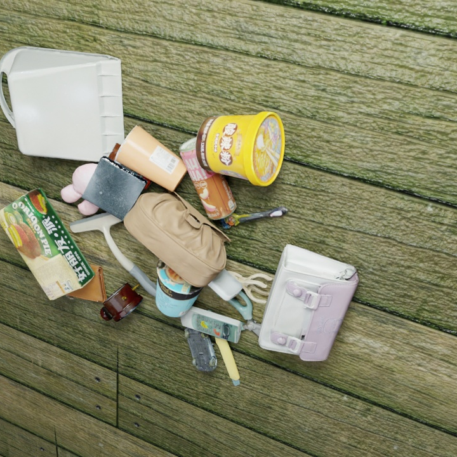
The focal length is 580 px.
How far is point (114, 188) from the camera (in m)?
1.099
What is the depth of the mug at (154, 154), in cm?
107.4
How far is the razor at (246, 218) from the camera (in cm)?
108.0
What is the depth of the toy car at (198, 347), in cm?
132.4
